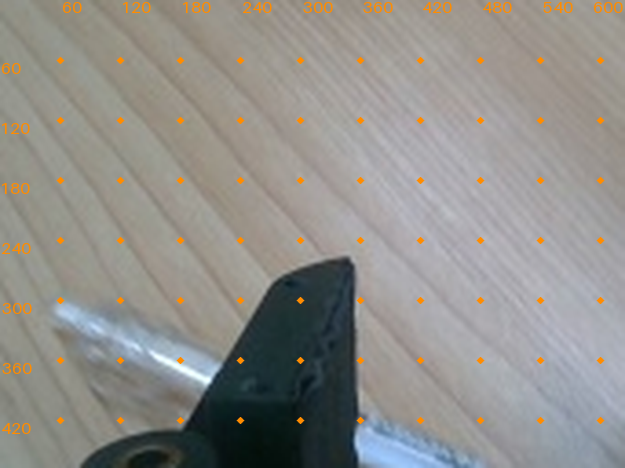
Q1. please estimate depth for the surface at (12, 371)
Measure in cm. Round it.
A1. 17

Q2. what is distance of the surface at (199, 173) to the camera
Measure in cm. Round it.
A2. 18

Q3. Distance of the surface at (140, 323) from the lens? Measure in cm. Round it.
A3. 16

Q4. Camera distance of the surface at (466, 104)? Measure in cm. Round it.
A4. 17

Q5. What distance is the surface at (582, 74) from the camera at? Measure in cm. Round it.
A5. 17

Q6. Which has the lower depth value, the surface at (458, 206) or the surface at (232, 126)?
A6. surface at (458, 206)

